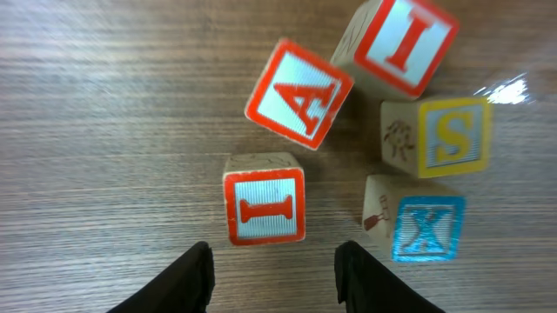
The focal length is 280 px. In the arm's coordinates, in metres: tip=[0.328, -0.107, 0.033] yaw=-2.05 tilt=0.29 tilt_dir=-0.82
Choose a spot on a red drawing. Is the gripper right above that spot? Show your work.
Red drawing: at (281, 208)
Going straight down, the gripper lands at: (273, 239)
Error right in the image ≈ 0.002 m
Error up in the image ≈ 0.013 m
Image right, in the arm's axes = (cos(yaw), sin(yaw)) = (cos(-2.05), sin(-2.05)) = (-0.461, -0.887)
Image up, in the arm's axes = (-sin(yaw), cos(yaw)) = (0.887, -0.461)
Move = error right × image right + error up × image up = 0.002 × (-0.461, -0.887) + 0.013 × (0.887, -0.461) = (0.011, -0.008) m
New position = tip + move = (0.328, -0.107) + (0.011, -0.008) = (0.339, -0.115) m
Distance to move = √(0.011² + (-0.008)²) = 0.014 m
Lined up (within 0.02 m)? 0.014 < 0.02, so yes
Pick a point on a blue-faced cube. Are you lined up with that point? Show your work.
Blue-faced cube: at (412, 216)
Going straight down, the gripper lands at: (273, 239)
Error right in the image ≈ 0.056 m
Error up in the image ≈ 0.007 m
Image right, in the arm's axes = (cos(yaw), sin(yaw)) = (cos(-2.05), sin(-2.05)) = (-0.461, -0.887)
Image up, in the arm's axes = (-sin(yaw), cos(yaw)) = (0.887, -0.461)
Move = error right × image right + error up × image up = 0.056 × (-0.461, -0.887) + 0.007 × (0.887, -0.461) = (-0.020, -0.053) m
New position = tip + move = (0.328, -0.107) + (-0.020, -0.053) = (0.308, -0.160) m
Distance to move = √((-0.020)² + (-0.053)²) = 0.057 m
Lined up (within 0.02 m)? 0.057 ≥ 0.02, so no
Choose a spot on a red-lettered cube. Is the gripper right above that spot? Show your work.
Red-lettered cube: at (401, 31)
Going straight down, the gripper lands at: (273, 239)
Error right in the image ≈ 0.044 m
Error up in the image ≈ 0.076 m
Image right, in the arm's axes = (cos(yaw), sin(yaw)) = (cos(-2.05), sin(-2.05)) = (-0.461, -0.887)
Image up, in the arm's axes = (-sin(yaw), cos(yaw)) = (0.887, -0.461)
Move = error right × image right + error up × image up = 0.044 × (-0.461, -0.887) + 0.076 × (0.887, -0.461) = (0.047, -0.074) m
New position = tip + move = (0.328, -0.107) + (0.047, -0.074) = (0.375, -0.181) m
Distance to move = √(0.047² + (-0.074)²) = 0.088 m
Lined up (within 0.02 m)? 0.088 ≥ 0.02, so no
